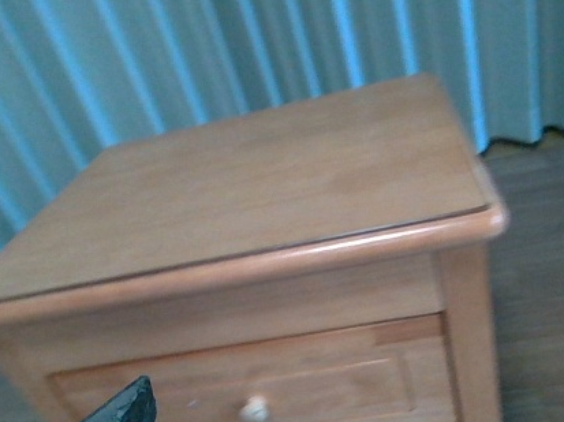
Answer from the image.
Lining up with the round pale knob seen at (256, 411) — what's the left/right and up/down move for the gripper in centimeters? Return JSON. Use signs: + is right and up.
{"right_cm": -7.1, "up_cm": -30.5}
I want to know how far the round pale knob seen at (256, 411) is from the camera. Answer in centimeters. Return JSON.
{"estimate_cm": 51.2}
